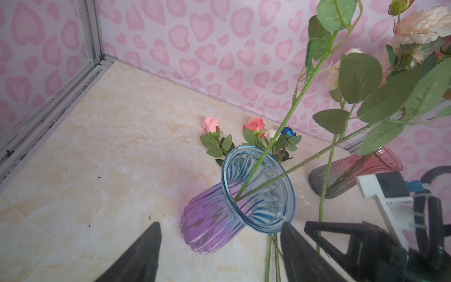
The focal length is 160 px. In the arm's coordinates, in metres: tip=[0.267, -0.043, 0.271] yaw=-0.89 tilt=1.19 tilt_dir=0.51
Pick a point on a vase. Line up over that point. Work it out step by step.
Vase: at (213, 219)
Spot straight below the gripper: (159, 264)
Offset right in the picture ≈ 0.051 m
Offset up in the picture ≈ 0.044 m
Picture right, in the arm's axes = (cos(yaw), sin(yaw)) = (cos(-0.89), sin(-0.89)) = (0.629, -0.777)
Picture up, in the arm's axes = (-sin(yaw), cos(yaw)) = (0.777, 0.629)
Move = offset right * picture right + offset up * picture up = 0.051 * (0.629, -0.777) + 0.044 * (0.777, 0.629) = (0.066, -0.012) m
New position = tip + move = (0.267, -0.043) + (0.066, -0.012) = (0.333, -0.055) m
Length of the move = sqrt(0.066^2 + (-0.012)^2) = 0.067 m
Lined up before moving (within 0.02 m)? 0.067 >= 0.02, so no
